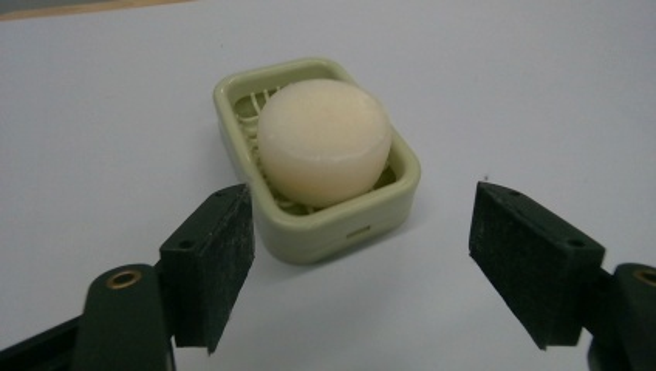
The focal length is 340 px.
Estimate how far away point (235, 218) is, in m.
0.09
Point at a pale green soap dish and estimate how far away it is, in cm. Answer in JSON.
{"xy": [307, 234], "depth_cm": 15.0}
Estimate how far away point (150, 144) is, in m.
0.21
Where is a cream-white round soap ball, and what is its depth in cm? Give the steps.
Pixel: (324, 129)
Edge pixels: (259, 142), (390, 142)
Apparent span = 390 − 259 = 131 px
True span ≈ 6.3 cm
Distance = focal length × true span ÷ apparent span = 340 × 6.3 ÷ 131 = 16.4 cm
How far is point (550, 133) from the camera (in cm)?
23.6
